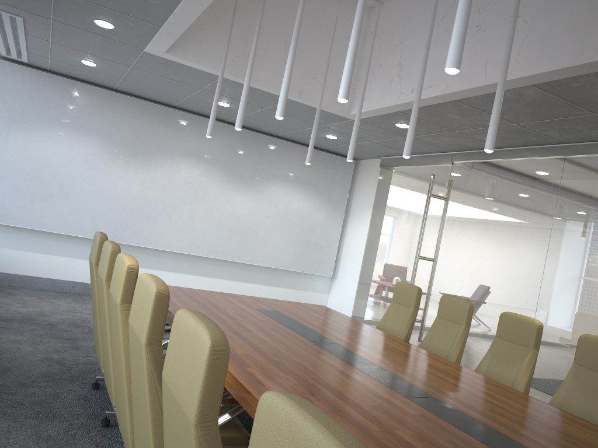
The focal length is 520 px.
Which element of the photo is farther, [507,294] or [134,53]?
[507,294]

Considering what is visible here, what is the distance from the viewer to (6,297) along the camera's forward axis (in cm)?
746

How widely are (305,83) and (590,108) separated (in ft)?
11.1

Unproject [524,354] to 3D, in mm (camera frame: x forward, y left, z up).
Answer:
(4512, -1961, -1142)

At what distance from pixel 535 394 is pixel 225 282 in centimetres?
571

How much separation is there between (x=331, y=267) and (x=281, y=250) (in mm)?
1202

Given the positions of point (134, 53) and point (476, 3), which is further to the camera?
point (134, 53)

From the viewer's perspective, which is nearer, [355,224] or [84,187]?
[84,187]

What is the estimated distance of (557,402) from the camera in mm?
4065

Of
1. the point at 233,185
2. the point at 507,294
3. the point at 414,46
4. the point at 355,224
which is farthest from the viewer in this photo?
the point at 355,224

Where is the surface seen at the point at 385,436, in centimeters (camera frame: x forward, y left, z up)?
(239, -40, -98)

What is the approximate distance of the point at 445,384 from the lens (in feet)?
11.9

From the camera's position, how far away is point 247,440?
3.21m

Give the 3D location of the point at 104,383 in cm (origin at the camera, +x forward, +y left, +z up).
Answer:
(485, 182, -150)

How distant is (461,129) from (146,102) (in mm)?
5216

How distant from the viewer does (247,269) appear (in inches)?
399

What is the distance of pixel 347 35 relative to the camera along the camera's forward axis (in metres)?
7.09

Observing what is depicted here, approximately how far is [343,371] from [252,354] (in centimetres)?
61

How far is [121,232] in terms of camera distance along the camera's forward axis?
8832mm

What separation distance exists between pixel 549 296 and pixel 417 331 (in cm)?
243

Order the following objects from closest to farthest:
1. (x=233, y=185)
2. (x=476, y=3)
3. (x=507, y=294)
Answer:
(x=476, y=3) < (x=507, y=294) < (x=233, y=185)

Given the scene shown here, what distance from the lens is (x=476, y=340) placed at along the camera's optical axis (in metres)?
7.26

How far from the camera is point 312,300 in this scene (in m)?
10.8
